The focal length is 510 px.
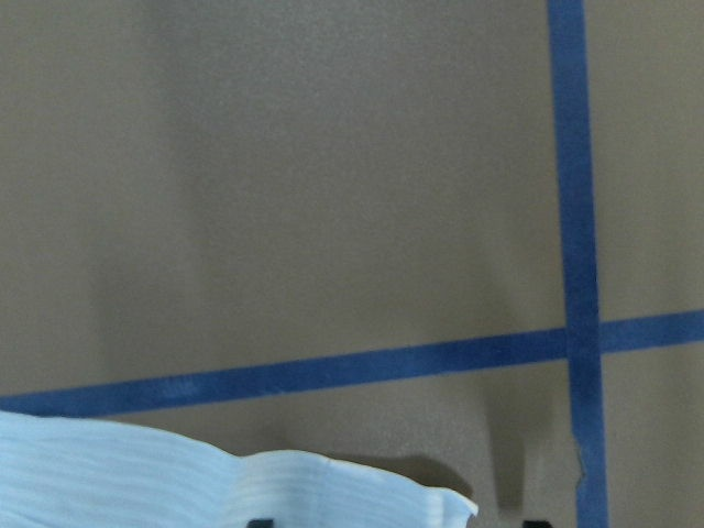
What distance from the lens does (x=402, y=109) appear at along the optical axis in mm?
143

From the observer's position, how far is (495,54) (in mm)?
141

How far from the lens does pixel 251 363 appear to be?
0.15m

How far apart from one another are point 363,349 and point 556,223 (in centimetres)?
6.8

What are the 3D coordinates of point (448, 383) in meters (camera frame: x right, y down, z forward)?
(0.029, 0.037, 0.155)

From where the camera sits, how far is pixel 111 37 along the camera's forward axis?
0.14 meters

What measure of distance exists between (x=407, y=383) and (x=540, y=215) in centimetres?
6.4

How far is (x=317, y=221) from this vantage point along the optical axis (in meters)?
0.15

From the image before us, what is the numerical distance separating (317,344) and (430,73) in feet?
0.28

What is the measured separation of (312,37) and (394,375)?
100 mm

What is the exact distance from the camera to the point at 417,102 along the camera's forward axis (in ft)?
0.47

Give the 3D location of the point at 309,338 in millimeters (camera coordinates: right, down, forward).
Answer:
(-13, 23, 152)

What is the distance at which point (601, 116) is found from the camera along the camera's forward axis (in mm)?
145

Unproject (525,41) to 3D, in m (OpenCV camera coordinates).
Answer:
(0.048, -0.061, 0.141)

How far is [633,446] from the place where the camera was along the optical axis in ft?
0.52

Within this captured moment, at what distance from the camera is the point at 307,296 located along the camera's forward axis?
150mm

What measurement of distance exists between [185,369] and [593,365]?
0.405ft

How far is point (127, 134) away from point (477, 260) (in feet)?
0.35
